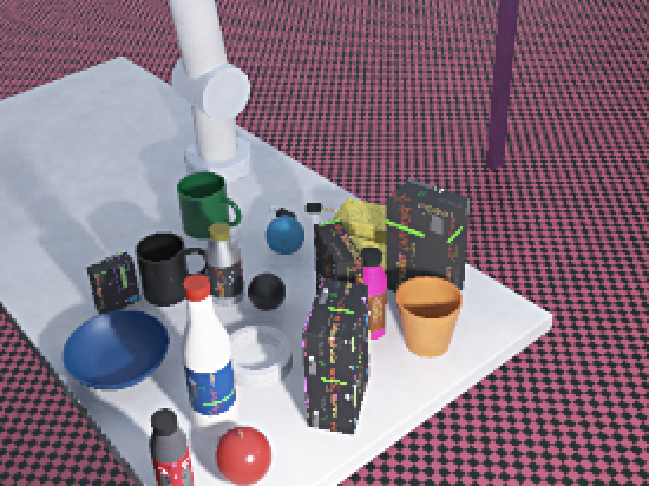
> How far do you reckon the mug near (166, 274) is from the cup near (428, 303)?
38 centimeters
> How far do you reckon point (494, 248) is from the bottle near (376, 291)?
173 centimeters
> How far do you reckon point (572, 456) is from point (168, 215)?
126 centimeters
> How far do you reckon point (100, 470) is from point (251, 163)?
103 centimeters
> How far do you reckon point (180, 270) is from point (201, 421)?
27 centimeters
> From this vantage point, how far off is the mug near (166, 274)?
127 centimeters
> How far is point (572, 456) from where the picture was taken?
222 centimeters
